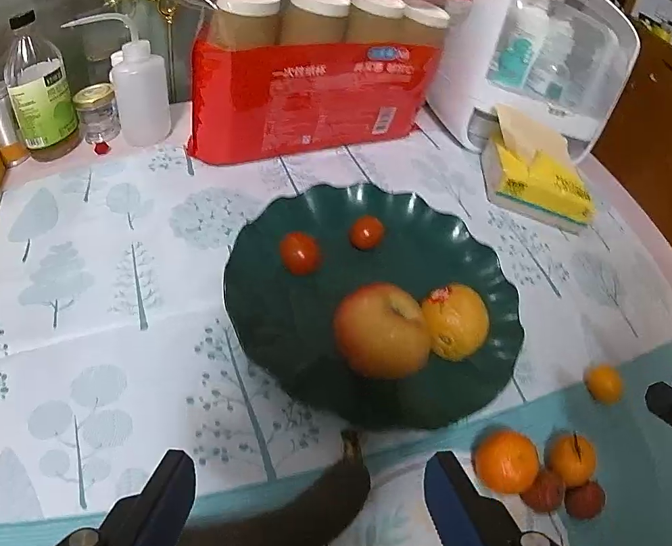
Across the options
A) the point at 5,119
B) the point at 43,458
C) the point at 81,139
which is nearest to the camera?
the point at 43,458

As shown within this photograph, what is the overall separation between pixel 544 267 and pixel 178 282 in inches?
14.33

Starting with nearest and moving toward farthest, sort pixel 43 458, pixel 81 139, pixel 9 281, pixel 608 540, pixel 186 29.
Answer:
pixel 43 458
pixel 608 540
pixel 9 281
pixel 81 139
pixel 186 29

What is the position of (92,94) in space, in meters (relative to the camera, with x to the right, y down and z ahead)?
(-0.283, -0.233, 0.410)

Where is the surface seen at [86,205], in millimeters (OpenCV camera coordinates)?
(-251, -81, 369)

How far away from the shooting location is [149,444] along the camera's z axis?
0.23m

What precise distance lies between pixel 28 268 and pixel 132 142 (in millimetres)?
205

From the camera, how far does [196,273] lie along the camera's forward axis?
0.33 metres

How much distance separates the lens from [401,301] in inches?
10.64

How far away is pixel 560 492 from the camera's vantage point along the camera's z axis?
23.0 centimetres

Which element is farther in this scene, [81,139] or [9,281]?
[81,139]

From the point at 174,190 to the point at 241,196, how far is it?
0.07 m

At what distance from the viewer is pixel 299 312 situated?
31.3 cm

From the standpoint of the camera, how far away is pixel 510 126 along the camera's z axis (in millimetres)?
442

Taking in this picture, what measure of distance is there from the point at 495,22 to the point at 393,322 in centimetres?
39.2

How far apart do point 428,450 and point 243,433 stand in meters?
0.13

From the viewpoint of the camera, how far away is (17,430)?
0.707 ft

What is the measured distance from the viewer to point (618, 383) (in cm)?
29.9

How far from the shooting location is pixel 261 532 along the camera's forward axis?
7.40 inches

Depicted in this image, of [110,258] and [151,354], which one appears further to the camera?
[110,258]

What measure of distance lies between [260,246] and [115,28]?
365mm

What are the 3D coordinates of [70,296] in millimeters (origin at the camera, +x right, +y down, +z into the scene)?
(-219, 11, 295)

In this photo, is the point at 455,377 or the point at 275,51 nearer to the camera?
the point at 455,377
